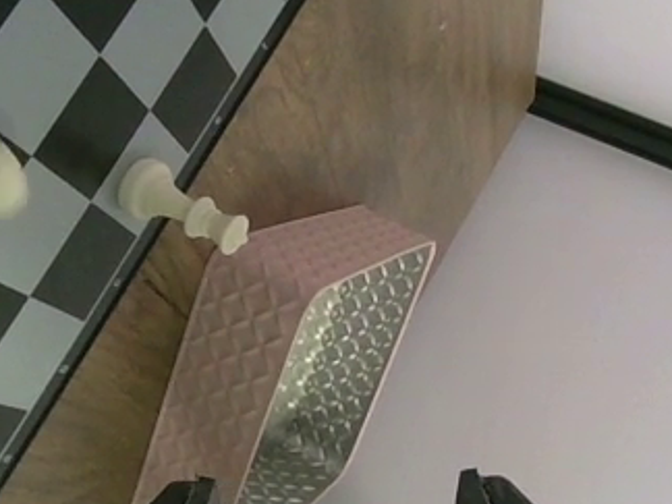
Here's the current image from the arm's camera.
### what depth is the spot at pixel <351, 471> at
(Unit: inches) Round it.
29 inches.

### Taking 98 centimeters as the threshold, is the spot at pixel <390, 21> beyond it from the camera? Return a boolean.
False

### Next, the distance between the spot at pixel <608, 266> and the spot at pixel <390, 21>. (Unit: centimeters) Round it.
Close to 46 centimeters.

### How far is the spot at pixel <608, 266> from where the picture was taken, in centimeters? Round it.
It's 78 centimeters away.

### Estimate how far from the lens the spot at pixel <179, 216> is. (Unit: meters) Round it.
It's roughly 0.24 meters from the lens.

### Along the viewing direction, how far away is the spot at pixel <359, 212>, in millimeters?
I'd estimate 466 millimeters.

